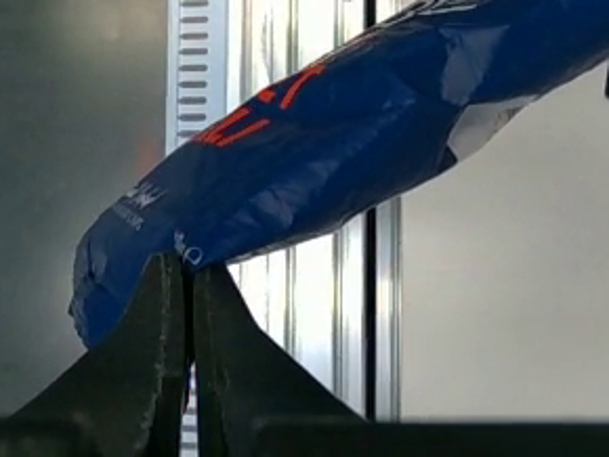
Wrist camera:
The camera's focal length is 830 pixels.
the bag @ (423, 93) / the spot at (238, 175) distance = 3.8 cm
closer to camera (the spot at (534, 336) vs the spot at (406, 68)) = the spot at (406, 68)
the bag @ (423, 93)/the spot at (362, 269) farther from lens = the spot at (362, 269)
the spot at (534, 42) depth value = 15.7 cm
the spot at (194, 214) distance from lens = 15.0 cm
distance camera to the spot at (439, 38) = 15.8 cm
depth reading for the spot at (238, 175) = 15.4 cm
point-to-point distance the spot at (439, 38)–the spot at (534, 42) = 1.7 cm
